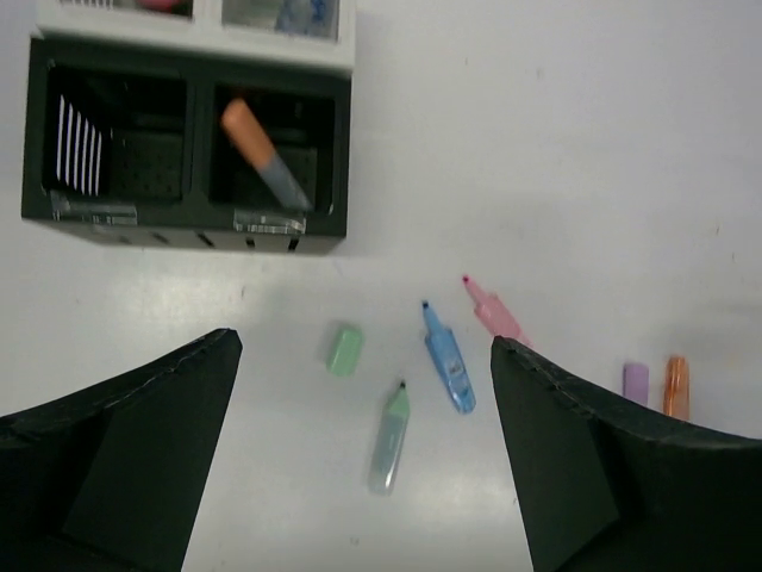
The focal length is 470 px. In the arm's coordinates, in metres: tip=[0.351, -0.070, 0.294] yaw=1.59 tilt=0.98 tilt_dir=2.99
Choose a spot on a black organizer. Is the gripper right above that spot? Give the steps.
Black organizer: at (131, 161)
Spot straight below the gripper: (298, 331)
Gap right in the image ≈ -0.138 m
Gap up in the image ≈ 0.136 m
Image right, in the arm's axes = (cos(yaw), sin(yaw)) = (cos(1.59), sin(1.59)) = (-0.019, 1.000)
Image up, in the arm's axes = (-sin(yaw), cos(yaw)) = (-1.000, -0.019)
Move = gap right × image right + gap up × image up = -0.138 × (-0.019, 1.000) + 0.136 × (-1.000, -0.019) = (-0.133, -0.141) m
Target = tip + move = (0.351, -0.070) + (-0.133, -0.141) = (0.218, -0.211) m
Length of the move = √((-0.133)² + (-0.141)²) = 0.194 m
Lined up (within 0.02 m)? 0.194 ≥ 0.02, so no
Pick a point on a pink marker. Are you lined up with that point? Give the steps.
Pink marker: at (493, 315)
Spot straight below the gripper: (298, 331)
Gap right in the image ≈ 0.186 m
Gap up in the image ≈ 0.017 m
Image right, in the arm's axes = (cos(yaw), sin(yaw)) = (cos(1.59), sin(1.59)) = (-0.019, 1.000)
Image up, in the arm's axes = (-sin(yaw), cos(yaw)) = (-1.000, -0.019)
Move = gap right × image right + gap up × image up = 0.186 × (-0.019, 1.000) + 0.017 × (-1.000, -0.019) = (-0.021, 0.186) m
Target = tip + move = (0.351, -0.070) + (-0.021, 0.186) = (0.330, 0.116) m
Length of the move = √((-0.021)² + 0.186²) = 0.187 m
Lined up (within 0.02 m)? 0.187 ≥ 0.02, so no
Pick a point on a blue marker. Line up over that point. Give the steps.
Blue marker: at (441, 340)
Spot straight below the gripper: (298, 331)
Gap right in the image ≈ 0.132 m
Gap up in the image ≈ -0.008 m
Image right, in the arm's axes = (cos(yaw), sin(yaw)) = (cos(1.59), sin(1.59)) = (-0.019, 1.000)
Image up, in the arm's axes = (-sin(yaw), cos(yaw)) = (-1.000, -0.019)
Move = gap right × image right + gap up × image up = 0.132 × (-0.019, 1.000) + (-0.008) × (-1.000, -0.019) = (0.005, 0.132) m
Target = tip + move = (0.351, -0.070) + (0.005, 0.132) = (0.356, 0.062) m
Length of the move = √(0.005² + 0.132²) = 0.132 m
Lined up already (within 0.02 m)? 0.132 ≥ 0.02, so no
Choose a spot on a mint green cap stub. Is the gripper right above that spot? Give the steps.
Mint green cap stub: at (348, 346)
Spot straight below the gripper: (298, 331)
Gap right in the image ≈ 0.044 m
Gap up in the image ≈ -0.013 m
Image right, in the arm's axes = (cos(yaw), sin(yaw)) = (cos(1.59), sin(1.59)) = (-0.019, 1.000)
Image up, in the arm's axes = (-sin(yaw), cos(yaw)) = (-1.000, -0.019)
Move = gap right × image right + gap up × image up = 0.044 × (-0.019, 1.000) + (-0.013) × (-1.000, -0.019) = (0.012, 0.044) m
Target = tip + move = (0.351, -0.070) + (0.012, 0.044) = (0.363, -0.026) m
Length of the move = √(0.012² + 0.044²) = 0.046 m
Lined up (within 0.02 m)? 0.046 ≥ 0.02, so no
